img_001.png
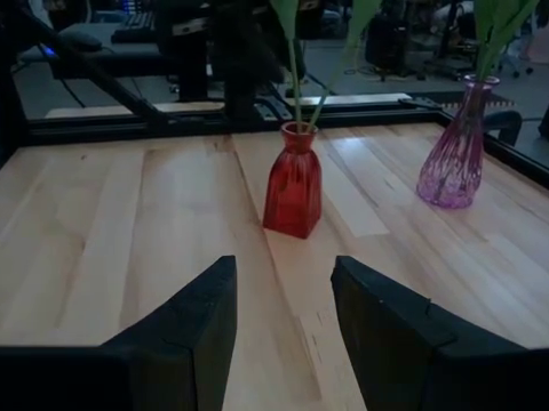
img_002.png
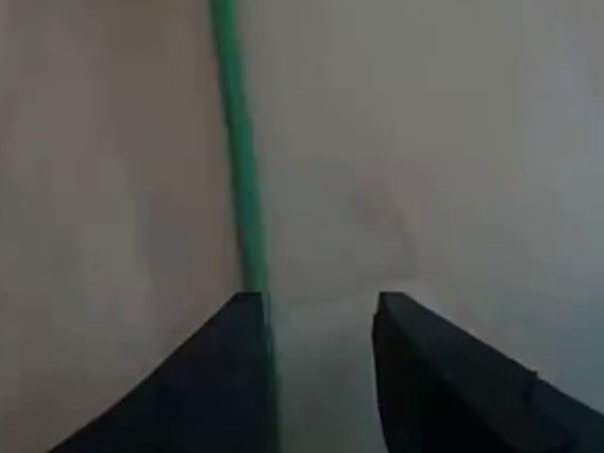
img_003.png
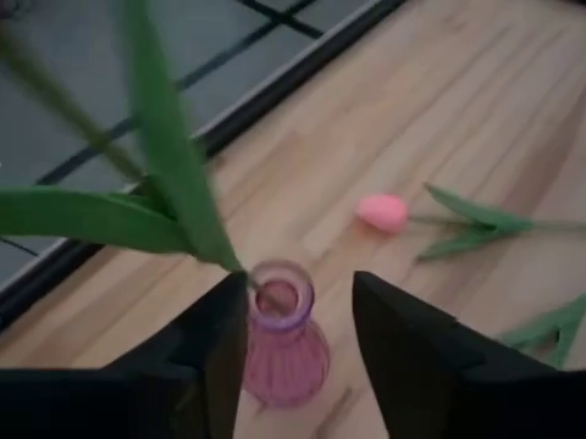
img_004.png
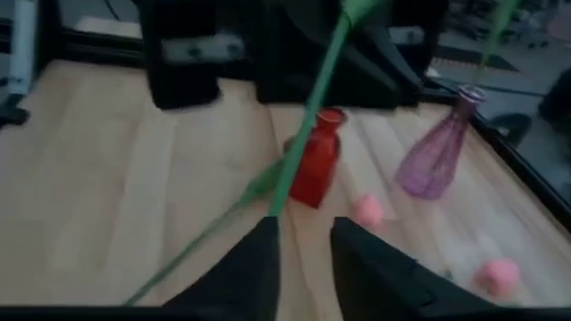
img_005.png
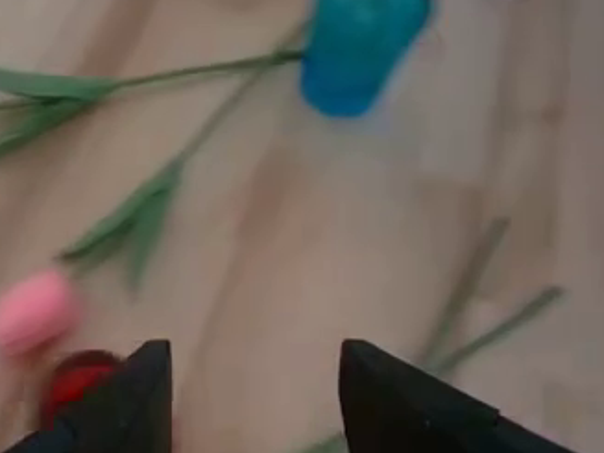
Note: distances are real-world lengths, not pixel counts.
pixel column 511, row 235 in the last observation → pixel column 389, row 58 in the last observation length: 5.2 in
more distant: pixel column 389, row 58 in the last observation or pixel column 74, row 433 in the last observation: pixel column 389, row 58 in the last observation
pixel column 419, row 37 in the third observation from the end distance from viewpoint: 20.4 in
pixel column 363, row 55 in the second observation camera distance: 5.4 in
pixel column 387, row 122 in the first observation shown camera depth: 26.8 in
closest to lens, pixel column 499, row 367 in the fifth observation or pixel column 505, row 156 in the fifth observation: pixel column 499, row 367 in the fifth observation
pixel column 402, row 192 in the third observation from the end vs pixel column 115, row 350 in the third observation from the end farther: pixel column 402, row 192 in the third observation from the end
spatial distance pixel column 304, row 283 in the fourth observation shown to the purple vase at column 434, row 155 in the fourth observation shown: 9.5 in
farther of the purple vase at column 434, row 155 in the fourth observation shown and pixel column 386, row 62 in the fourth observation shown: the purple vase at column 434, row 155 in the fourth observation shown
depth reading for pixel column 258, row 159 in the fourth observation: 18.7 in
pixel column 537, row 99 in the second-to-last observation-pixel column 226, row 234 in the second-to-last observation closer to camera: pixel column 226, row 234 in the second-to-last observation
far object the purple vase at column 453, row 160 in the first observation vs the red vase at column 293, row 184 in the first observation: the purple vase
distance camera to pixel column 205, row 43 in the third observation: 73.2 in
